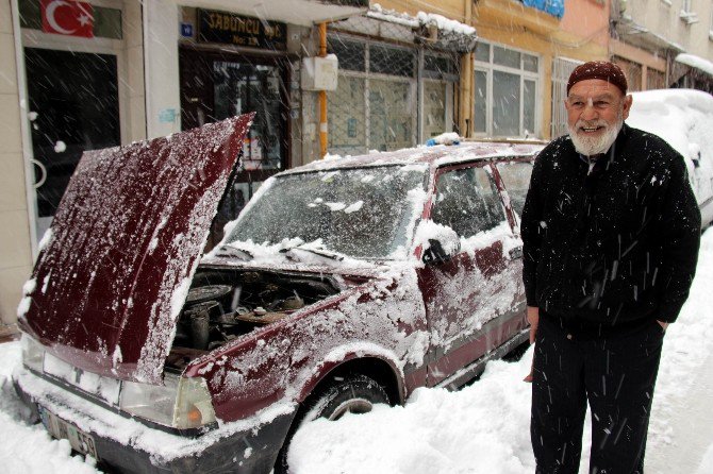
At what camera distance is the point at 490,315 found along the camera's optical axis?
3656 mm

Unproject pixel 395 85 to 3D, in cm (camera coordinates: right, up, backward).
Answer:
(78, 303, -1152)

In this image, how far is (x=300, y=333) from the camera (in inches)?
98.7

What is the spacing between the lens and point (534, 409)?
2.45 m

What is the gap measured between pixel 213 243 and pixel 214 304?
4899mm

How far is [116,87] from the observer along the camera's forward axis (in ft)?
23.5

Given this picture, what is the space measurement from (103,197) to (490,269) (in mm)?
2310

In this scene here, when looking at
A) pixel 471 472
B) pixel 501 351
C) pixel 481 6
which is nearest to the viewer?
pixel 471 472

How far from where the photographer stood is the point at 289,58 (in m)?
9.05

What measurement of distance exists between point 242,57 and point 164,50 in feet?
4.85

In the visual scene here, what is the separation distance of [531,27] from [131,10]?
36.0 ft

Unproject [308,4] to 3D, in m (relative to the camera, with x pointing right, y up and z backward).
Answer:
(-0.65, 3.11, -7.70)

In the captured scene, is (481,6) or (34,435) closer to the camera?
(34,435)

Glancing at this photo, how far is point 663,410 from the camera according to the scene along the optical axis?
3.36 meters

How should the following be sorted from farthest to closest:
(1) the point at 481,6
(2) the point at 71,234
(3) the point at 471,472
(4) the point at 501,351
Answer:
(1) the point at 481,6, (4) the point at 501,351, (2) the point at 71,234, (3) the point at 471,472

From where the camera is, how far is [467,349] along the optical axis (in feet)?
11.4

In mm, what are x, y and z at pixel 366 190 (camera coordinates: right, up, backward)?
(63, 288, -3582)

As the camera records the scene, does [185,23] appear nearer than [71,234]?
No

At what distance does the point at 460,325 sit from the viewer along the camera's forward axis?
3.38 meters

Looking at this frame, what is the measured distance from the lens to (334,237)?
3.42 m

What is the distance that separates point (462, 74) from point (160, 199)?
11202 millimetres

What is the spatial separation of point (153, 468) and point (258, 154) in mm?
7053
